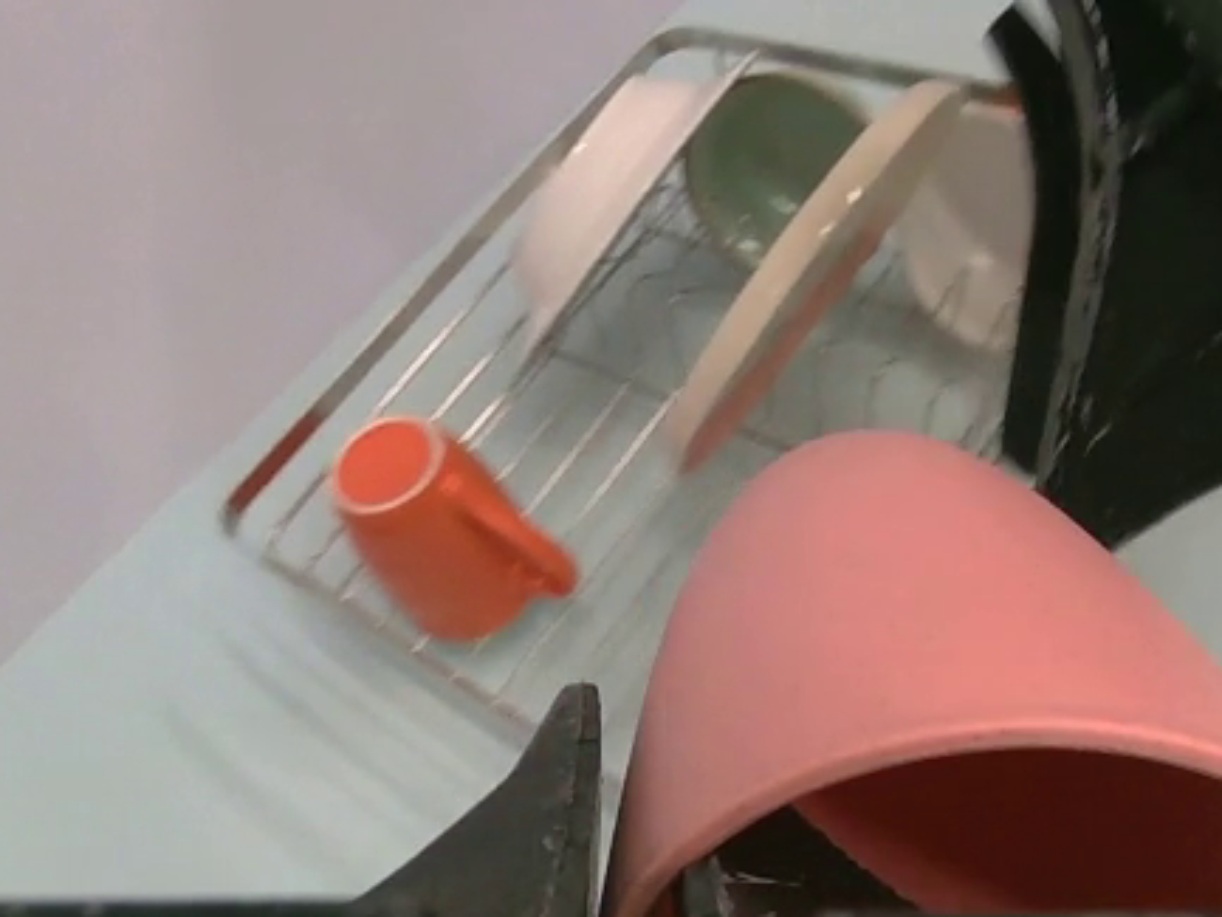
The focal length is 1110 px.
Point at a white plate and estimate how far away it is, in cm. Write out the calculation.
Position in the image: (842, 224)
Edges: (672, 450), (947, 84)
Size in the image = √((947 − 672)² + (450 − 84)²) = 458 px
Physical size ≈ 18.3 cm
Distance from the camera = focal length × physical size / size in the image = 1110 × 18.3 / 458 = 44.4 cm
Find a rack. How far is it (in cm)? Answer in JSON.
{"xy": [560, 418], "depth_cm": 65.9}
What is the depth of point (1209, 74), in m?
0.186
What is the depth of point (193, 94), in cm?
61.3
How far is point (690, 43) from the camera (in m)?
0.645
